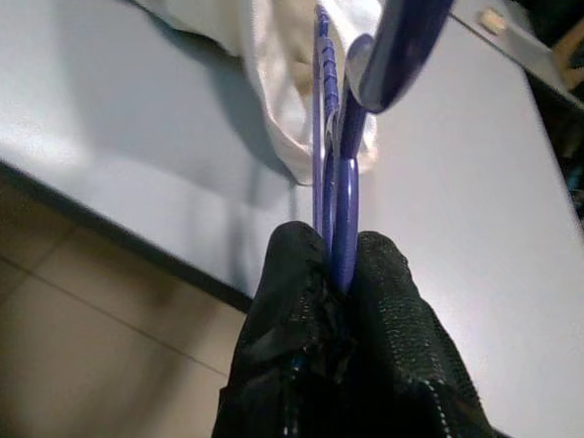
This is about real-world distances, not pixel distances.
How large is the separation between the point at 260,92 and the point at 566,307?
0.301 meters

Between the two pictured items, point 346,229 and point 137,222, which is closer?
point 346,229

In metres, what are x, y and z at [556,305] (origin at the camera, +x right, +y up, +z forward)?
(0.214, -0.070, 0.316)

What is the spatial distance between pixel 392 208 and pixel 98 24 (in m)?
0.224

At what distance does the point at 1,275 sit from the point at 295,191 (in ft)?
2.810

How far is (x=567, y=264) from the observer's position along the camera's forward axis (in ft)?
1.207

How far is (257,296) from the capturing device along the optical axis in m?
0.071

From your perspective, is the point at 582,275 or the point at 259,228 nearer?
the point at 259,228

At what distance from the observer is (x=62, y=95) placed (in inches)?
7.93

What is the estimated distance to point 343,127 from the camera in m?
0.070

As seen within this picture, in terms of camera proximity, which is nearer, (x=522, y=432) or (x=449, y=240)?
(x=522, y=432)

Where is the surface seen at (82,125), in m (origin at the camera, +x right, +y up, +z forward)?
(-0.104, 0.046, 0.197)

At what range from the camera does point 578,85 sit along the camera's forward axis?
774 mm

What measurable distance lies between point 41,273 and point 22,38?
78.7cm

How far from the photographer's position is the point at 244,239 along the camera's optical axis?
206 millimetres

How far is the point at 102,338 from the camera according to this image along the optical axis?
0.847 meters

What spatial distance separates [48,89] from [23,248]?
0.818 meters

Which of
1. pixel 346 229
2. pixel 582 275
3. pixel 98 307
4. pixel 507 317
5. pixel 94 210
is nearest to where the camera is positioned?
pixel 346 229

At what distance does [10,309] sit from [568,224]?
97.5cm

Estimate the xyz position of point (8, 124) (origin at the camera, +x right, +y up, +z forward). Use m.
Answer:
(-0.128, 0.043, 0.180)

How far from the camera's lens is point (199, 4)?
238mm

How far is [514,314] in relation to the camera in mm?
281

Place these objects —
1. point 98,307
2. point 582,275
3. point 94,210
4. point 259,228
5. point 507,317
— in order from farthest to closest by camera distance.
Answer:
1. point 98,307
2. point 582,275
3. point 507,317
4. point 259,228
5. point 94,210
